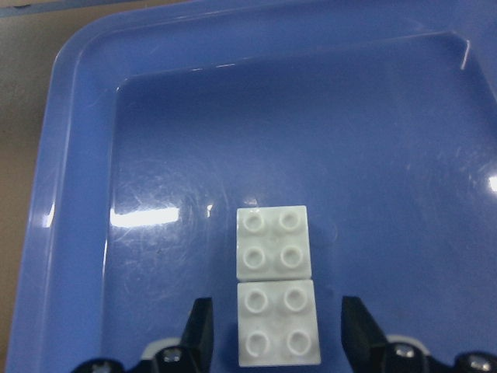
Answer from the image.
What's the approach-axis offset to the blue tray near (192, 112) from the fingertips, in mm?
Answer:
Approx. 65mm.
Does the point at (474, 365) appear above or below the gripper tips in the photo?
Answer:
Below.
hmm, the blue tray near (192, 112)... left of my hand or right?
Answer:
Left.
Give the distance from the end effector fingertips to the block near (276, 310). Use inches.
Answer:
Approx. 0.6in.
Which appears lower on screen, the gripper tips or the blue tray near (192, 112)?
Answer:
The gripper tips.
